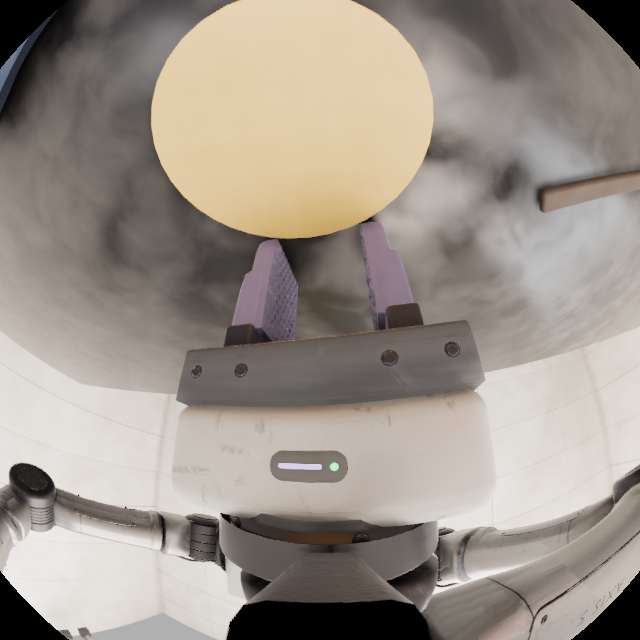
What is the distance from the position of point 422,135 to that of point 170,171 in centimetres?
10.3

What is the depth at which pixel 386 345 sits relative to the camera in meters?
0.065

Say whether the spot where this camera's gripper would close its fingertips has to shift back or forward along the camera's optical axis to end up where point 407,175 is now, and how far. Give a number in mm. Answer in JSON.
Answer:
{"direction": "back", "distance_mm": 43}

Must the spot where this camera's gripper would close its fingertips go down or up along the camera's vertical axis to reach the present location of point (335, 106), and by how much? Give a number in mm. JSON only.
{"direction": "up", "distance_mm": 41}

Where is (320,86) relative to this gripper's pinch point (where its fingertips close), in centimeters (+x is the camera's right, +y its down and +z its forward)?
(-0.3, -4.5, -7.2)

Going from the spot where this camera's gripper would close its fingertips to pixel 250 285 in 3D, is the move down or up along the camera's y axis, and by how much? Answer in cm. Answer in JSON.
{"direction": "down", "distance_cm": 1.9}

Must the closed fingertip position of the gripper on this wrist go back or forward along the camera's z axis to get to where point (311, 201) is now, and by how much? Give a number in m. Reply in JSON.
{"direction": "back", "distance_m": 0.030}

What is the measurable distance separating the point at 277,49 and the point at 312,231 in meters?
0.082

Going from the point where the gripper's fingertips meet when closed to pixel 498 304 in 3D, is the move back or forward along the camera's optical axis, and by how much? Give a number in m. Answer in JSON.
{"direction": "forward", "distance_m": 0.043}

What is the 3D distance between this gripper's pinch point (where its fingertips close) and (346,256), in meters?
0.015

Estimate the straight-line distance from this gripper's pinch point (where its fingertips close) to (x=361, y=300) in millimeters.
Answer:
53

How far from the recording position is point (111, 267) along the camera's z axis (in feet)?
0.428

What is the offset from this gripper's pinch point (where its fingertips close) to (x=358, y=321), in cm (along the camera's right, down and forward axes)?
(2.7, 3.4, 6.4)

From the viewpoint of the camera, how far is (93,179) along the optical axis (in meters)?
0.075

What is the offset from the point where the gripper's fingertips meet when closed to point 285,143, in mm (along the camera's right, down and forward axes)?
(-16, -33, -53)

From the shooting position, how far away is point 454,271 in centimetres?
14.2

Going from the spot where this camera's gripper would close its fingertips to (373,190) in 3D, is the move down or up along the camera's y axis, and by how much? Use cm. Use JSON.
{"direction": "up", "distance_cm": 2.2}

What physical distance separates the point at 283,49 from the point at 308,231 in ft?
0.267

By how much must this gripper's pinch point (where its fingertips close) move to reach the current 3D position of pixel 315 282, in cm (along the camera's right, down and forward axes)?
(-0.6, 0.9, 2.6)

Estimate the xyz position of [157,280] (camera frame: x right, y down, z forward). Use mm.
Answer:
(-115, -28, 146)
